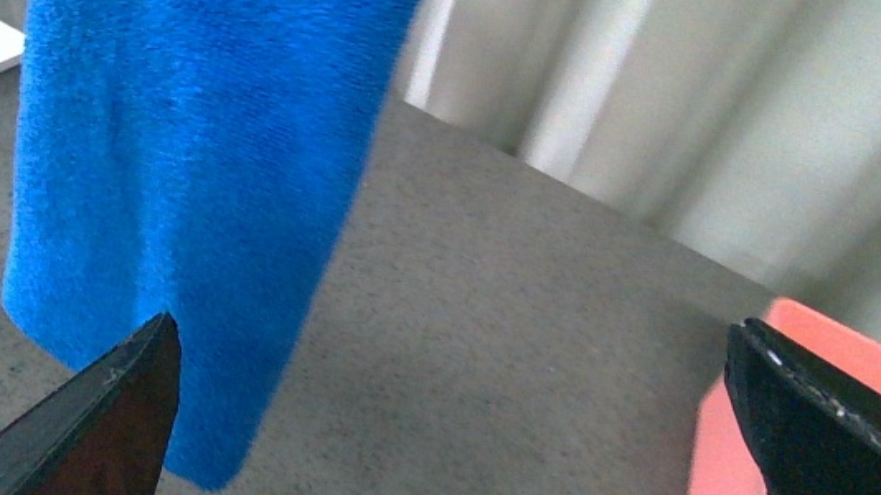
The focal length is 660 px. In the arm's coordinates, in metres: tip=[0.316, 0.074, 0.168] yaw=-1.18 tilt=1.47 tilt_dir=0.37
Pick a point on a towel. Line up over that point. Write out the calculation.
Towel: pixel (223, 63)
Going straight down, the gripper lands: below the image
Offset right in the image: about -0.047 m
Offset up in the image: about 0.068 m
Image right, in the arm's axes = (cos(yaw), sin(yaw)) = (cos(-1.18), sin(-1.18)) = (0.381, -0.925)
Image up, in the arm's axes = (-sin(yaw), cos(yaw)) = (0.925, 0.381)
Move = offset right * image right + offset up * image up = -0.047 * (0.381, -0.925) + 0.068 * (0.925, 0.381) = (0.045, 0.069) m
Goal = tip + move = (0.316, 0.074) + (0.045, 0.069) = (0.361, 0.143) m
Length of the move = sqrt(0.045^2 + 0.069^2) = 0.082 m
Lined up already (within 0.02 m)? 0.082 >= 0.02, so no
